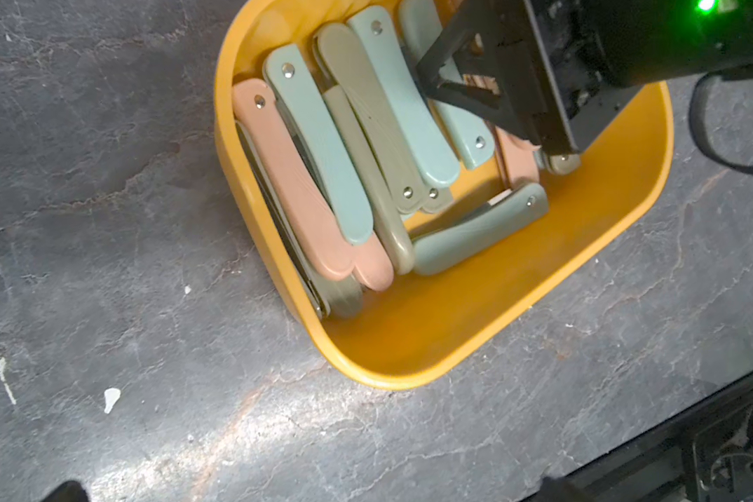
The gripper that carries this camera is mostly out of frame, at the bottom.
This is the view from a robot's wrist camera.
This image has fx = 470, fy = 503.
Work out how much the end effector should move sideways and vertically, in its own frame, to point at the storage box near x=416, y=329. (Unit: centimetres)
right: 5.1 and down: 5.2
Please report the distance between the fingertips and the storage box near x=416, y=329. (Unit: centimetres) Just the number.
14.1
